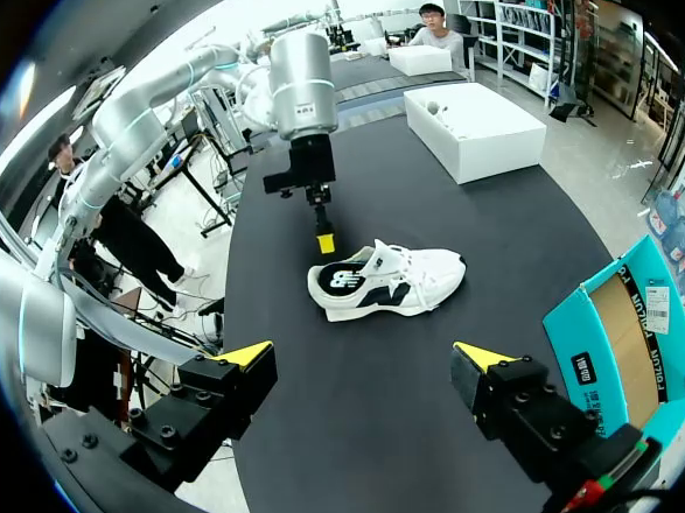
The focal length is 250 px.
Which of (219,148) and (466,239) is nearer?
(466,239)

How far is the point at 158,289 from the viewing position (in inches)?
62.27

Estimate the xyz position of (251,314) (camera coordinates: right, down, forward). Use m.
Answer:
(-0.219, 0.136, 0.547)

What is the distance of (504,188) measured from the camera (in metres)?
0.521

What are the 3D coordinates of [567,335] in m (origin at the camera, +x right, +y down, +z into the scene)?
(0.364, 0.131, 0.258)

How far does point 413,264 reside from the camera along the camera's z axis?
0.405 meters

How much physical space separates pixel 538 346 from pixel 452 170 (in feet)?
1.565

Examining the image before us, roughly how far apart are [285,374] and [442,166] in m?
0.663

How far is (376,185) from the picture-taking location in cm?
65.2

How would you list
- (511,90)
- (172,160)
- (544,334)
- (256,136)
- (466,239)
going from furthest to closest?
(511,90) → (172,160) → (256,136) → (466,239) → (544,334)

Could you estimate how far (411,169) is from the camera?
0.651m

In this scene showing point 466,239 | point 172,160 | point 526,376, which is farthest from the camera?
point 172,160

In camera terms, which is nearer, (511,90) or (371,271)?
(371,271)

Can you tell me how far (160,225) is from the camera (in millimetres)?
2765

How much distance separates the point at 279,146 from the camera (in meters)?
0.983

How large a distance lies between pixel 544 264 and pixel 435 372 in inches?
12.90

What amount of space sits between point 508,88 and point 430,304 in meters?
3.976

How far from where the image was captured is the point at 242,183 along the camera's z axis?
1912mm

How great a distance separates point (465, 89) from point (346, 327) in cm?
85.5

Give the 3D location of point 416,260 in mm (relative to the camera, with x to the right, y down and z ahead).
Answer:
(127, 7, 412)

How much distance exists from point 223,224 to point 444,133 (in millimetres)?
2034

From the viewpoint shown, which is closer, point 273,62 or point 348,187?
point 273,62

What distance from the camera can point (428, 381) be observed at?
1.188 ft
